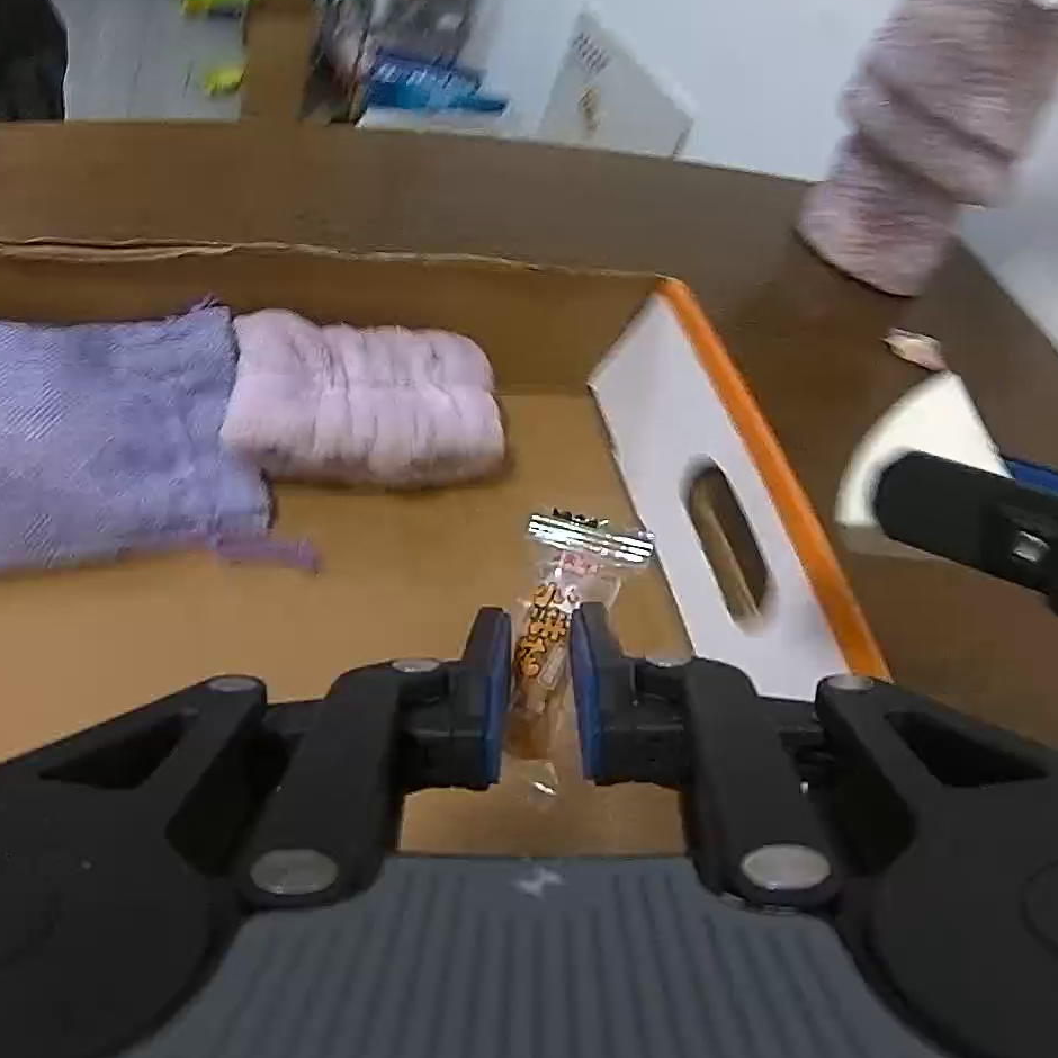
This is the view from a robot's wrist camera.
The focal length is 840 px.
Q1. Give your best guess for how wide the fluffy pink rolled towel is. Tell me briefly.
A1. Best guess: 0.060m.

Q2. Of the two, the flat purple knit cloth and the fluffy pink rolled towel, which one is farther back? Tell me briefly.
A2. Probably the fluffy pink rolled towel.

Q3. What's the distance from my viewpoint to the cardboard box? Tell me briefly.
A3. Roughly 0.262m from the viewpoint.

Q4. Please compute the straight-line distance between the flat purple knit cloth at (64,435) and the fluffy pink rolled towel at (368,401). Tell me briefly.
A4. Around 0.106m.

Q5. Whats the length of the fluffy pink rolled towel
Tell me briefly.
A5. About 0.097m, I think.

